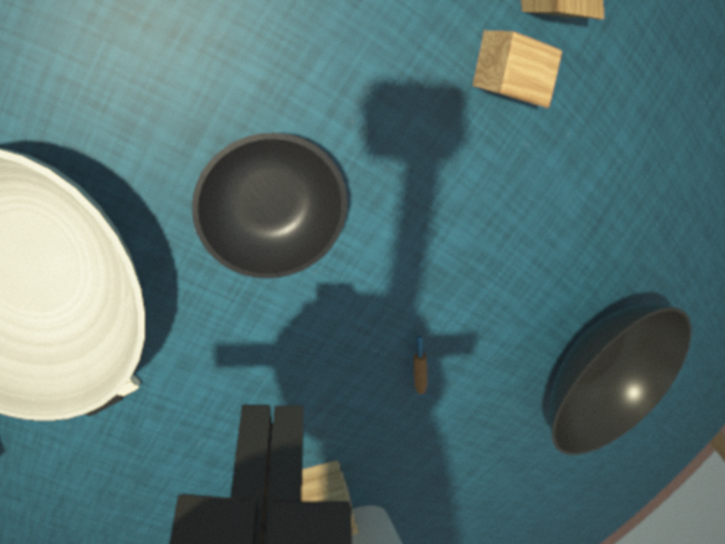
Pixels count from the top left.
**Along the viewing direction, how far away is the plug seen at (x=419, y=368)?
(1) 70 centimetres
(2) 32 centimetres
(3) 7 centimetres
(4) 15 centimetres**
2

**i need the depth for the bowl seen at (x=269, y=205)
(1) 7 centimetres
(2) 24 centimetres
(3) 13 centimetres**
2

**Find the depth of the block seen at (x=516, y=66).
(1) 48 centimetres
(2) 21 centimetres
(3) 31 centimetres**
2

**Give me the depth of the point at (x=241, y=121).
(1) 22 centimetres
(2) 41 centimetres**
1

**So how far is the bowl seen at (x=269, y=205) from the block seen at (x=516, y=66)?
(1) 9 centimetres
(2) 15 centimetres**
2

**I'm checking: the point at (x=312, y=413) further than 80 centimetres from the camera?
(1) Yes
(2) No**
2

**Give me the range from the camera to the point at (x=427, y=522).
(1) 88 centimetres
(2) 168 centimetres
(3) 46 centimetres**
3

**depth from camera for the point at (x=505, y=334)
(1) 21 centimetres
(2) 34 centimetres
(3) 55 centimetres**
2

